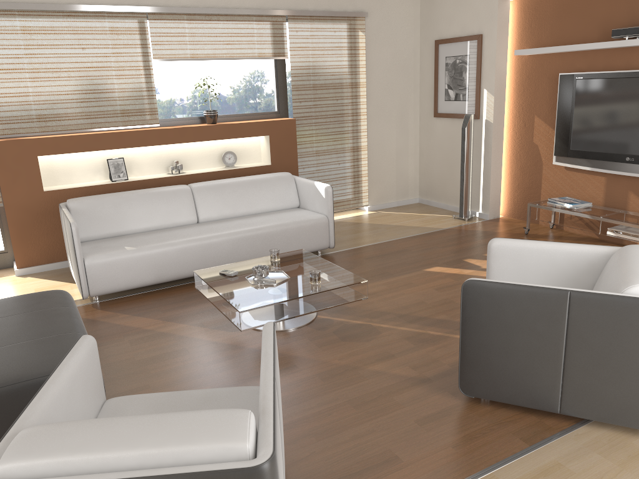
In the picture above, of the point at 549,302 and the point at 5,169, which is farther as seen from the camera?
the point at 5,169

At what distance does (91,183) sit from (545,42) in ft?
15.3

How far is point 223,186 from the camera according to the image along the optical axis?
17.1 ft

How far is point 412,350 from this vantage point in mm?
3304

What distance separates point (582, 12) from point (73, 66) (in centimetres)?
467

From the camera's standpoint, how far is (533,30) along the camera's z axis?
18.4 feet

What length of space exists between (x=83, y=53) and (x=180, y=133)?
108 centimetres

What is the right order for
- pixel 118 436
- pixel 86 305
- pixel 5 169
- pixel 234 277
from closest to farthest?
pixel 118 436 → pixel 234 277 → pixel 86 305 → pixel 5 169

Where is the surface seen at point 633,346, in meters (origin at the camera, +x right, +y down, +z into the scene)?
(1.32, 0.45, 2.32)

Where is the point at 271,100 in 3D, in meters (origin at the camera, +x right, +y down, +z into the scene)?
(-0.54, -1.56, 6.22)

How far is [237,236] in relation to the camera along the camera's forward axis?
469cm

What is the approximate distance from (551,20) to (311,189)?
288 centimetres

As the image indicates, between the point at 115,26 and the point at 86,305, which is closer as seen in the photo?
the point at 86,305

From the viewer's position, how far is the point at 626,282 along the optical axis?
2378 millimetres

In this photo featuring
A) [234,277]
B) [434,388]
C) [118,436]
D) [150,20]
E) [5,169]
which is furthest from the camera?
[150,20]

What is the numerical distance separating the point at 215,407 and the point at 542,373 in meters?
1.47

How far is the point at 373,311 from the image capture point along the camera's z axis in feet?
12.8

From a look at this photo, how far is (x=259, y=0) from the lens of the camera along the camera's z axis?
566 centimetres

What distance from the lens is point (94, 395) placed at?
82.9 inches

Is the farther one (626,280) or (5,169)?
(5,169)

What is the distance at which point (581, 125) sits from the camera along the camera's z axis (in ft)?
17.1

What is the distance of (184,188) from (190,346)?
2.00 meters

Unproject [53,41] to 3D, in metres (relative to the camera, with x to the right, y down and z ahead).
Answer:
(-2.32, -1.73, 4.82)
